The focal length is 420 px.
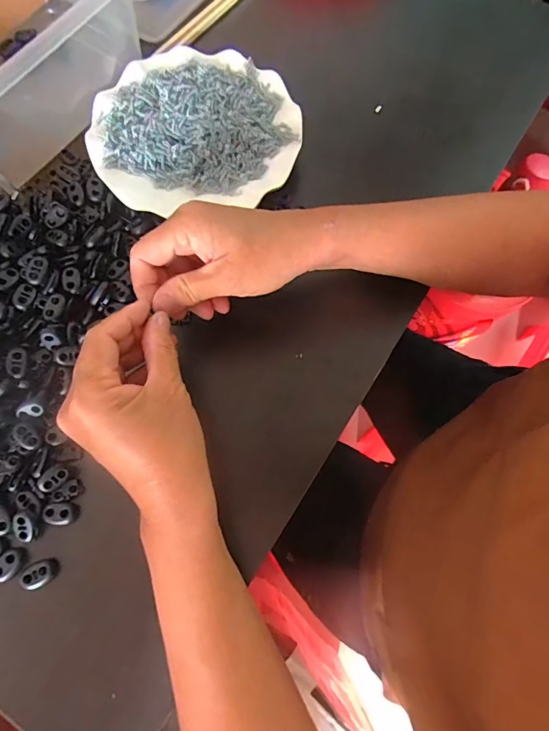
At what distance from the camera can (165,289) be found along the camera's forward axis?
279 millimetres

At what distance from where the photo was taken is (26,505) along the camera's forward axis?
0.957 ft

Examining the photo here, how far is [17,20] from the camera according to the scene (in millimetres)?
433

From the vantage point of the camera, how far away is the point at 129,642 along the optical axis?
27.8 cm

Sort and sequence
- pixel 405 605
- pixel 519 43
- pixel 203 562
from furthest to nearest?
pixel 519 43 > pixel 405 605 > pixel 203 562

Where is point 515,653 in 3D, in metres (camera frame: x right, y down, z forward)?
(0.111, 0.132, 0.193)

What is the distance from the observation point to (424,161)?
0.434m

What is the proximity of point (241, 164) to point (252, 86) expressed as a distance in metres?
0.082

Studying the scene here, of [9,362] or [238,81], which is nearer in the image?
[9,362]

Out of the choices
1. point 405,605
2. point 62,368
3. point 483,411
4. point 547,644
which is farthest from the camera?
point 483,411

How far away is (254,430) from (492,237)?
25.2 cm

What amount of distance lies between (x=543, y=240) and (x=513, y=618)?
0.799 feet

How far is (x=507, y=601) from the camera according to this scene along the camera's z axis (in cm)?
21.3

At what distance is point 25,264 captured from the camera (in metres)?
0.320

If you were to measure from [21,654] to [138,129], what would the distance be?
40.8 cm

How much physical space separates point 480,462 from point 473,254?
0.158 m

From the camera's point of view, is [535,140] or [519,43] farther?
[535,140]

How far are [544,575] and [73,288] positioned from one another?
1.155 feet

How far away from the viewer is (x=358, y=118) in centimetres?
41.9

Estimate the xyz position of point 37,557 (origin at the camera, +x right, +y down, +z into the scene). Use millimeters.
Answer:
(-164, 133, 292)

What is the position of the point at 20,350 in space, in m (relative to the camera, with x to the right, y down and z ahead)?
(-0.184, -0.011, 0.305)

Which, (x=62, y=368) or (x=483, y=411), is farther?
(x=483, y=411)

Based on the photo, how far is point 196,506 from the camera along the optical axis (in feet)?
0.801
